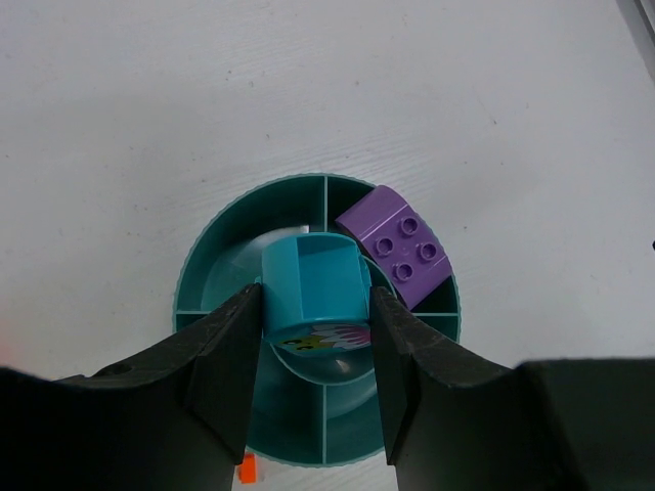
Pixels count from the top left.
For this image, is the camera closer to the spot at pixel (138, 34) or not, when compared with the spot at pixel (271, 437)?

Nope

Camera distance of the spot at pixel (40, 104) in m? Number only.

0.28

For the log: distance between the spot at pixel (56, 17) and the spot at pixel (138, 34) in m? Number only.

0.06

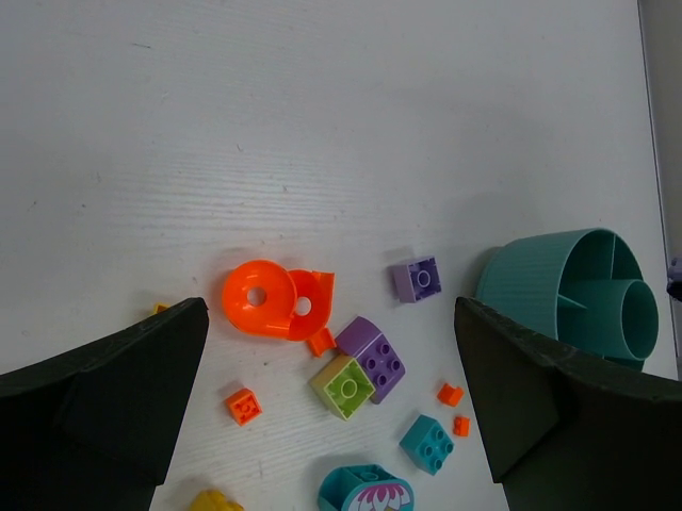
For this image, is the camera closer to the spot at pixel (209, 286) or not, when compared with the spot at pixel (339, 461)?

Yep

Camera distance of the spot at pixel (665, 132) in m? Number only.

0.67

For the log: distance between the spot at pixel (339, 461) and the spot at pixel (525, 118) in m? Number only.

0.39

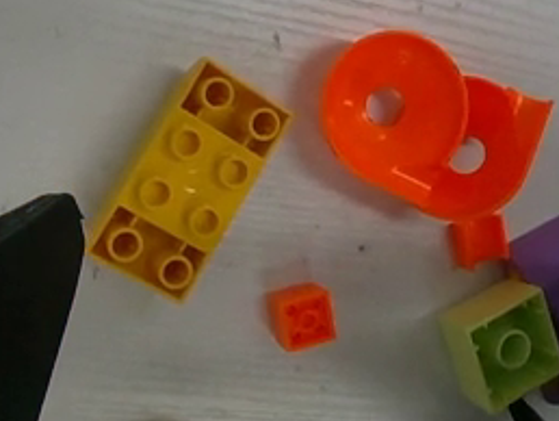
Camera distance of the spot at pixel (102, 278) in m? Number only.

0.26

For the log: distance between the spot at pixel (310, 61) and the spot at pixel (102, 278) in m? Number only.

0.09

